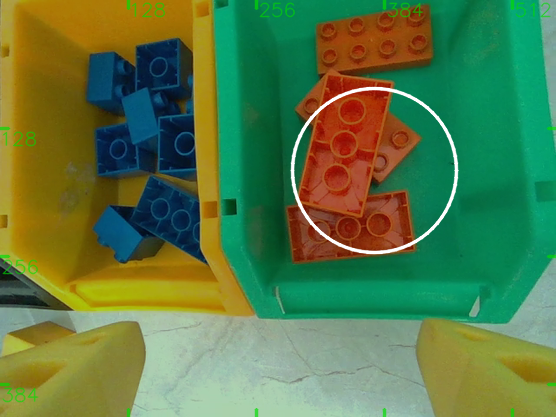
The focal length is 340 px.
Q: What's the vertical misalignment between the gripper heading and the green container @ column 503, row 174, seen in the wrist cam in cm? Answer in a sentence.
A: In the tool frame, the up-or-down offset from the tool line to the green container @ column 503, row 174 is 2.7 centimeters up.
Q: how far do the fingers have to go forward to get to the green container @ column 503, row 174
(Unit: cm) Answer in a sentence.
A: Only counting the approach direction, the green container @ column 503, row 174 is forward of the fingertip plane by 5.5 centimeters.
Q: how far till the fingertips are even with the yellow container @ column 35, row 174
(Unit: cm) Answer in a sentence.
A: The forward offset of the yellow container @ column 35, row 174 from the gripper's fingertips along the tool axis is 10.3 centimeters.
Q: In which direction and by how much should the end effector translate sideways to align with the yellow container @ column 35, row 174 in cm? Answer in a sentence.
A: In the left-right direction, the yellow container @ column 35, row 174 is displaced from the claw by 13.0 centimeters left.
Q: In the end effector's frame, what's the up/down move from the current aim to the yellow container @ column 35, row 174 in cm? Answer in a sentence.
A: In the tool frame, the up-or-down offset from the tool line to the yellow container @ column 35, row 174 is 0.9 centimeters up.
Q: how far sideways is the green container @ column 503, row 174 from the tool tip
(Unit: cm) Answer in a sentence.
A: The lateral move that lines the hand up with the green container @ column 503, row 174 is 8.7 centimeters right.
